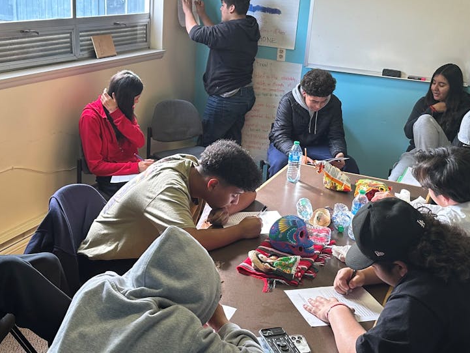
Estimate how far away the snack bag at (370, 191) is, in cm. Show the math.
Endpoints: (355, 182), (390, 190)
True span ~ 17.4 cm
Span in pixels = sqrt((390 - 355)**2 + (190 - 182)**2) = 36 px
Focal length ~ 550 px
Depth = focal length * true span / span in pixels = 550 * 17.4 / 36 = 265.8 cm
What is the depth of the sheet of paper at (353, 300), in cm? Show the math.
Endpoints: (284, 291), (382, 307)
True span ~ 31.9 cm
Span in pixels = sqrt((382 - 284)**2 + (307 - 291)**2) = 99 px
Depth = focal length * true span / span in pixels = 550 * 31.9 / 99 = 177.2 cm
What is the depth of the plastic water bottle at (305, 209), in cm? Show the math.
Endpoints: (305, 197), (305, 222)
True span ~ 10.7 cm
Span in pixels = 222 - 197 = 25 px
Depth = focal length * true span / span in pixels = 550 * 10.7 / 25 = 235.4 cm
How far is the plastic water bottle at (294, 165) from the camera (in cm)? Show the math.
Endpoints: (297, 141), (292, 183)
True span ~ 22.5 cm
Span in pixels = sqrt((297 - 292)**2 + (183 - 141)**2) = 42 px
Depth = focal length * true span / span in pixels = 550 * 22.5 / 42 = 294.6 cm
